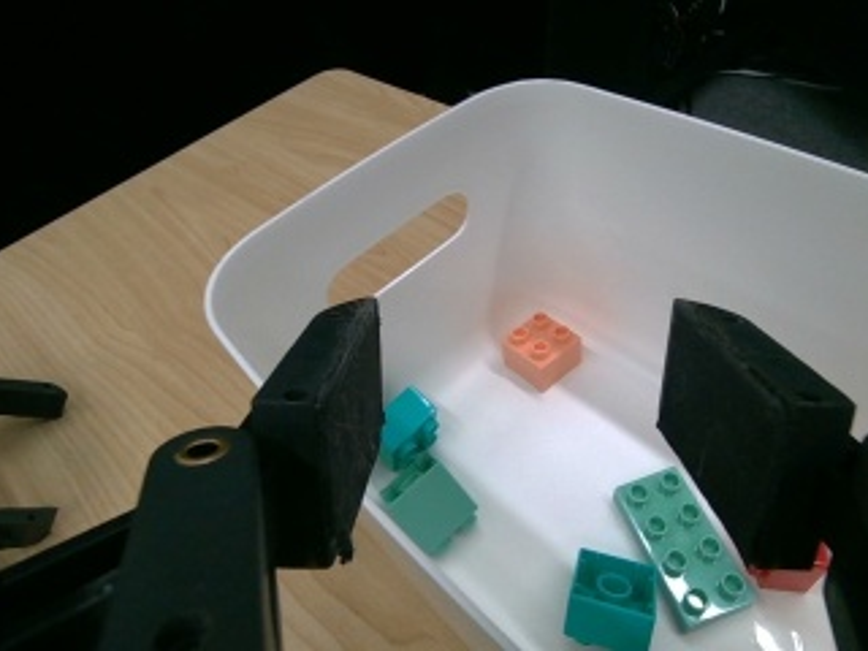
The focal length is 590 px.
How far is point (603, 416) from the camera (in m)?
0.31
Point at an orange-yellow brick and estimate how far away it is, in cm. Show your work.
Pixel: (538, 345)
Edges: (518, 373), (566, 325)
Apparent span = √((566 - 518)² + (373 - 325)²) = 68 px
True span ≈ 3.7 cm
Depth = focal length · true span / apparent span = 590 · 3.7 / 68 = 32.1 cm
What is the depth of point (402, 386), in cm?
31.1
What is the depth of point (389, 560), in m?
0.28
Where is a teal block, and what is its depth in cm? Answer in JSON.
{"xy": [706, 584], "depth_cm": 24.0}
